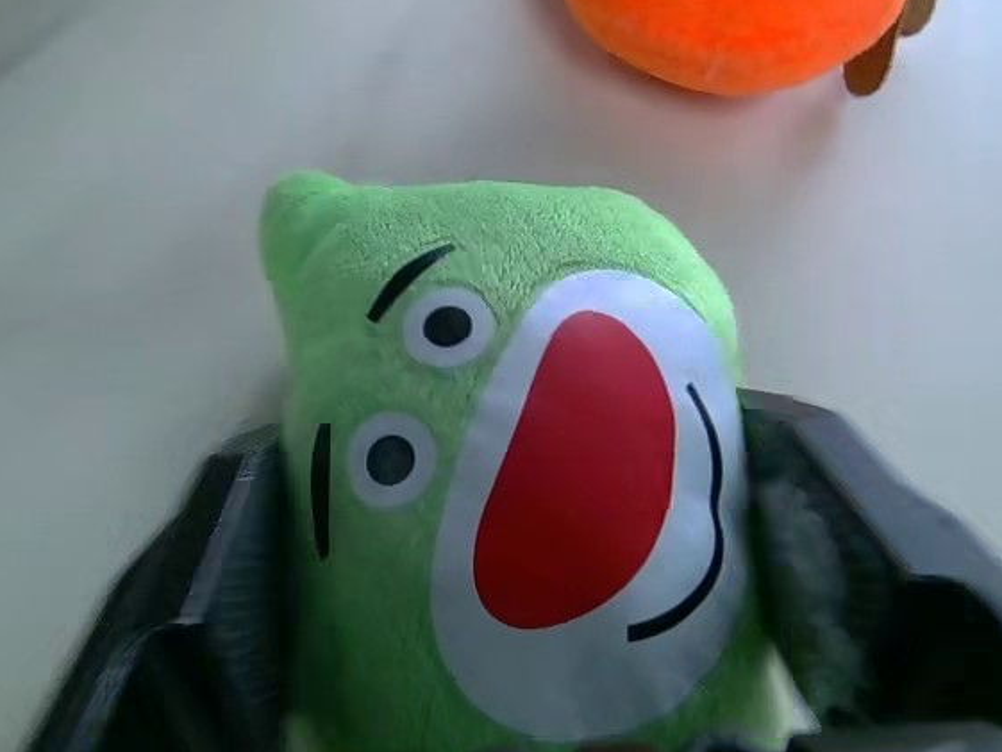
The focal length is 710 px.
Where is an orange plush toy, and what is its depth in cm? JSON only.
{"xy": [726, 16], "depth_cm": 13.5}
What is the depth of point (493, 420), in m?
0.075
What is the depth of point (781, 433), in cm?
7.9
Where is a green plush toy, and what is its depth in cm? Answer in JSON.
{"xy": [515, 438], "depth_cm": 7.4}
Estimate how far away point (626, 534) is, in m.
0.073
